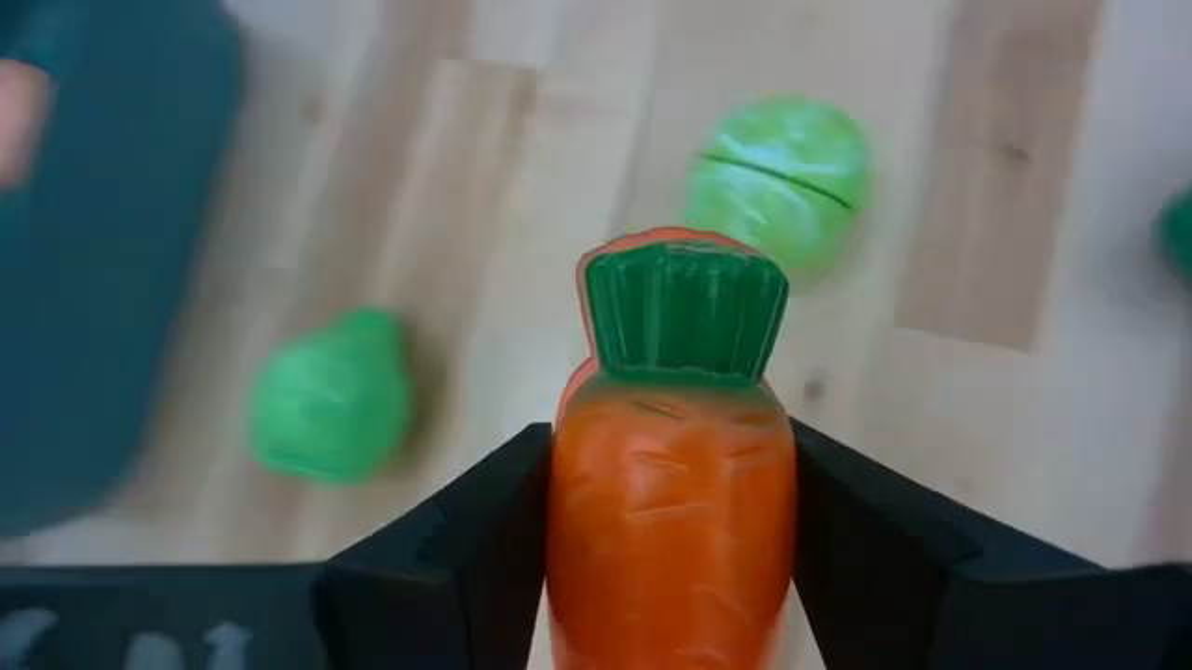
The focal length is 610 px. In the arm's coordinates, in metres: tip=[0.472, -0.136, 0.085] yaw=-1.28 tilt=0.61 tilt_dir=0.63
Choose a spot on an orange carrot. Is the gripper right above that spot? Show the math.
Orange carrot: pixel (673, 503)
Spot straight below the gripper: (657, 445)
Gap right in the picture ~ 0.007 m
Gap up in the picture ~ -0.009 m
Picture right, in the arm's axes = (cos(yaw), sin(yaw)) = (cos(-1.28), sin(-1.28)) = (0.287, -0.958)
Picture up, in the arm's axes = (-sin(yaw), cos(yaw)) = (0.958, 0.287)
Move = gap right * picture right + gap up * picture up = 0.007 * (0.287, -0.958) + (-0.009) * (0.958, 0.287) = (-0.007, -0.009) m
New position = tip + move = (0.472, -0.136) + (-0.007, -0.009) = (0.465, -0.145) m
Length of the move = sqrt((-0.007)**2 + (-0.009)**2) = 0.011 m
Lined up (within 0.02 m)? 0.011 < 0.02, so yes
